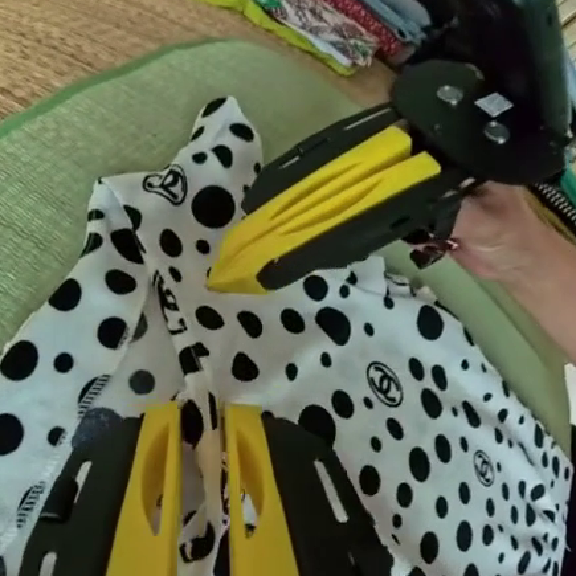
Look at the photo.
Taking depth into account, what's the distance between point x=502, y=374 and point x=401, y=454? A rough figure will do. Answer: 24 cm
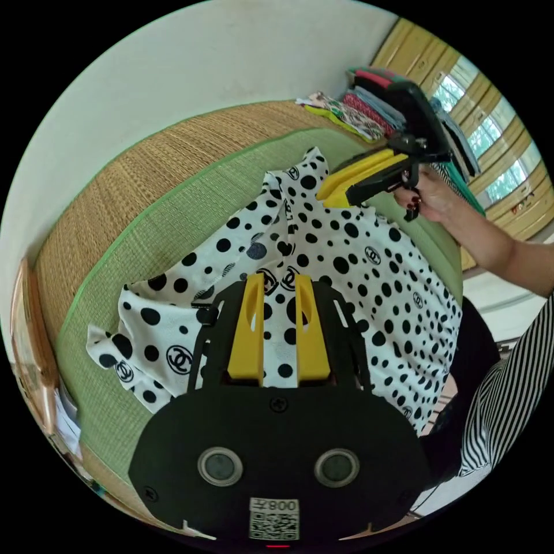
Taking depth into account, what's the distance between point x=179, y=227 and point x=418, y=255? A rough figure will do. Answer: 51 cm
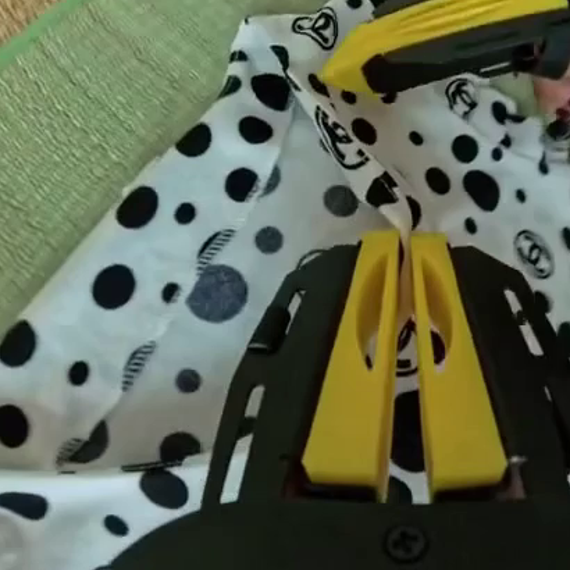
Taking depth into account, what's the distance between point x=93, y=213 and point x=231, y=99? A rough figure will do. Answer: 10 cm
